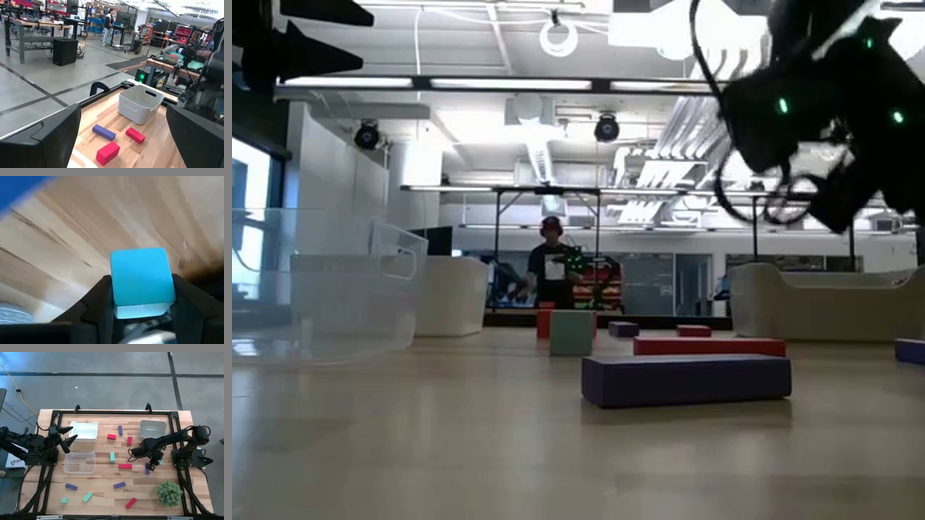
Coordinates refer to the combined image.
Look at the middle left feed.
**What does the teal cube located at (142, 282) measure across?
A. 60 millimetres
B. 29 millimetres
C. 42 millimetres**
B

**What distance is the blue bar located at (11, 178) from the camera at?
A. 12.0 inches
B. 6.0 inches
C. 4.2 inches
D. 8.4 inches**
C

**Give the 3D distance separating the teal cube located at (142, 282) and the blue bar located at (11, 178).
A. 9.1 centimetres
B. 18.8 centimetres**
A

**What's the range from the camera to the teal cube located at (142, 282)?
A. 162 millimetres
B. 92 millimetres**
B

